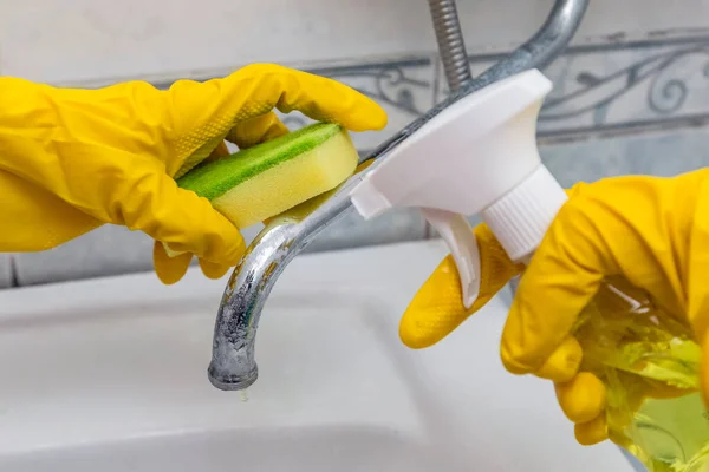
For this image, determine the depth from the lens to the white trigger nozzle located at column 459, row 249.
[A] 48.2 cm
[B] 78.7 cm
A
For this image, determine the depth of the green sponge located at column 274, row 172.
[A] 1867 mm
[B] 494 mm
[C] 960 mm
B
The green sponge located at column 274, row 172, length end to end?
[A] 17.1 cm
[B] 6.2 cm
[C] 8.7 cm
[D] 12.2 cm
C
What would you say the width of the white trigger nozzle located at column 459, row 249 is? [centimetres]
1.3 cm
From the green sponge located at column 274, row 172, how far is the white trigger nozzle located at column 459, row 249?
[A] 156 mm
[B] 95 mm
B
